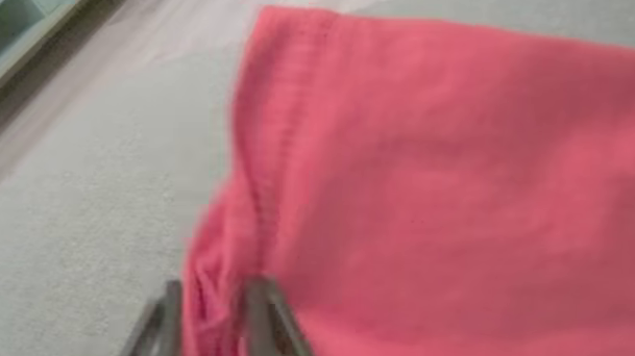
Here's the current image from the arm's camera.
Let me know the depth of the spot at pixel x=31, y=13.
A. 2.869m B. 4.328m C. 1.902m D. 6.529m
C.

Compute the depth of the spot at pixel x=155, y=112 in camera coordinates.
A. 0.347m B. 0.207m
A.

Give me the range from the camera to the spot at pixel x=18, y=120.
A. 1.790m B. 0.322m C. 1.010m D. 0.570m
A.

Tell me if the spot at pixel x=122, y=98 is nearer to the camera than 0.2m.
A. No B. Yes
A.

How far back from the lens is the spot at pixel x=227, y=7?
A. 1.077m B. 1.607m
B.

